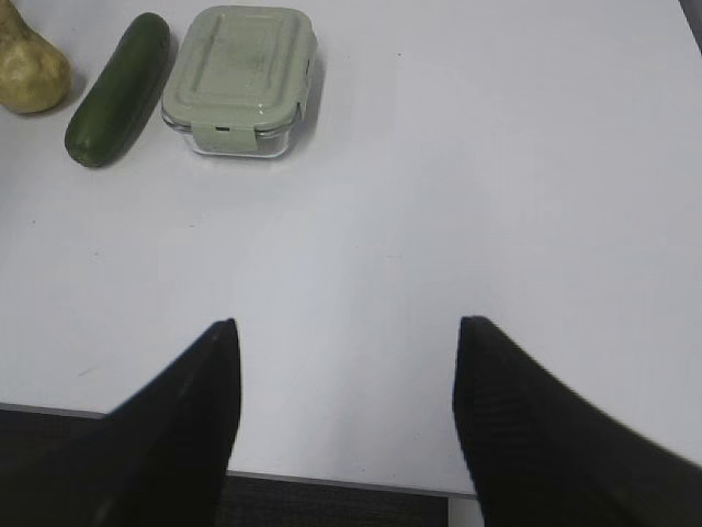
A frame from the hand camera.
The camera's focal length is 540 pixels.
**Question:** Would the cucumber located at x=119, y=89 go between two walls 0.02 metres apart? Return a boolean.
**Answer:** false

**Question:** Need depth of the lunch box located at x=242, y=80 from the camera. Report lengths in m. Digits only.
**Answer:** 0.395

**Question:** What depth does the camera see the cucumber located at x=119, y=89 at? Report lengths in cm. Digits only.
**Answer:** 42.4

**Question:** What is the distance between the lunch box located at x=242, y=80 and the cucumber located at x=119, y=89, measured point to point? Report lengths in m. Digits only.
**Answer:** 0.107

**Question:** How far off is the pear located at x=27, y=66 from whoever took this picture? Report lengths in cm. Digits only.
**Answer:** 42.9

